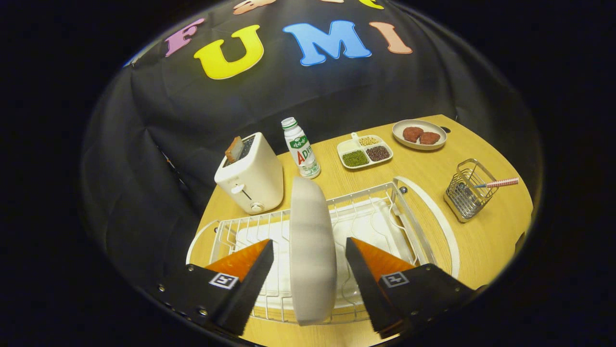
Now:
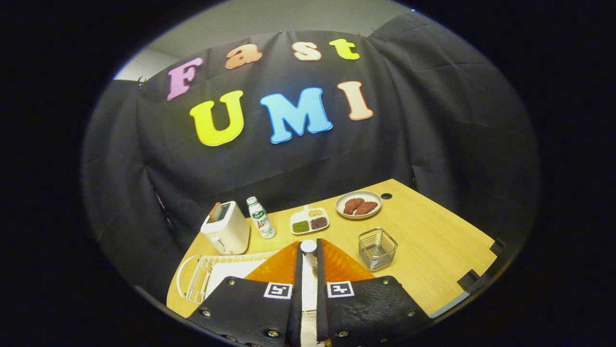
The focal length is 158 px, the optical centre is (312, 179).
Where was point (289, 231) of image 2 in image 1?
[340, 165]
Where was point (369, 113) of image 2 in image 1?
[408, 49]
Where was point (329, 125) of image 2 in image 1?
[368, 53]
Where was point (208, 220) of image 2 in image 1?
[225, 163]
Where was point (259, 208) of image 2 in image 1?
[299, 133]
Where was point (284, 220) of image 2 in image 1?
[328, 151]
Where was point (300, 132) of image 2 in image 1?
[336, 55]
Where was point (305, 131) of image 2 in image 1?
[342, 55]
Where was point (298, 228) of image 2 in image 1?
[352, 160]
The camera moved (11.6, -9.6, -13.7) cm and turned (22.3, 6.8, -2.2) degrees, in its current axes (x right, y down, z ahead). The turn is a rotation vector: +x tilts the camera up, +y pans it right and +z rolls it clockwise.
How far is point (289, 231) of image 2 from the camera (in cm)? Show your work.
Match in image 1: (340, 165)
Lens distortion: too large to triangulate
Depth by eye: about 60.7 cm
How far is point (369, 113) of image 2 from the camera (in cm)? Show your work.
Match in image 1: (408, 49)
Lens distortion: too large to triangulate
Depth by eye: about 87.4 cm
